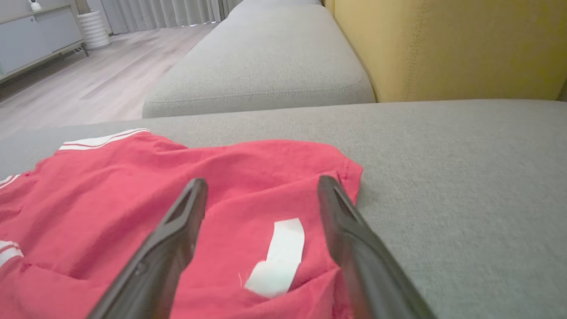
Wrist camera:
Measured from the camera's view, what's the offset of the label at 280,253 from the cloth at 124,192 in left/right, up/down and forward/back? I need it in mm. right by 156, down by 33 and back by 91
Would the label be too wide for fingers opened to 12 mm? Write 1 for yes and 0 for no. 1
